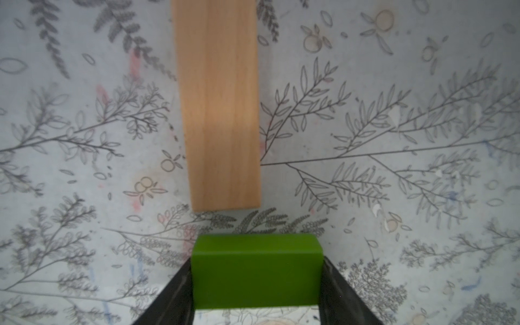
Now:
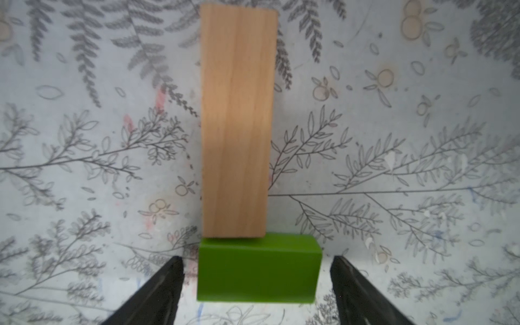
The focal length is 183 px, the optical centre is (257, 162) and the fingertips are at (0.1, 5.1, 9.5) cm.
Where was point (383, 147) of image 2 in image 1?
[387, 101]
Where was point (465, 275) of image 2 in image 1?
[483, 239]
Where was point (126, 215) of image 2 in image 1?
[111, 197]
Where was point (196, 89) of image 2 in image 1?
[172, 50]
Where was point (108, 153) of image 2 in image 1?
[83, 129]
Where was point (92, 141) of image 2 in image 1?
[65, 117]
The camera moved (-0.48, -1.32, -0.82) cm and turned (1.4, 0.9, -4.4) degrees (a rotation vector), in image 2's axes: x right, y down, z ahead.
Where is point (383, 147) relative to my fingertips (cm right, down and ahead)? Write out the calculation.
Match in image 1: (387, 101)
Lens distortion: small, but non-square pixels can throw off triangulation
Depth by eye ~ 9.9 cm
Right of the camera = (x - centre x) * depth / focal length = (383 - 257) * 9.9 / 183 = 6.8 cm
Down from the camera = (y - centre y) * depth / focal length = (147 - 162) * 9.9 / 183 = -0.8 cm
From the fingertips = (right, down, depth) - fingertips = (6.8, -0.8, 9.9) - (0.1, 5.1, 9.5) = (6.7, -5.9, 0.4) cm
Between the fingers? no
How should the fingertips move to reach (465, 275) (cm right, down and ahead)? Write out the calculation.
Match in image 1: (483, 239)
Lens distortion: small, but non-square pixels can throw off triangulation
Depth by eye ~ 12.1 cm
Right of the camera ~ 13.8 cm
Down from the camera ~ 7.1 cm
From the fingertips = (right, down, depth) - fingertips = (13.8, 7.1, 12.1) - (0.1, 5.1, 9.5) = (13.7, 2.0, 2.6) cm
Between the fingers? no
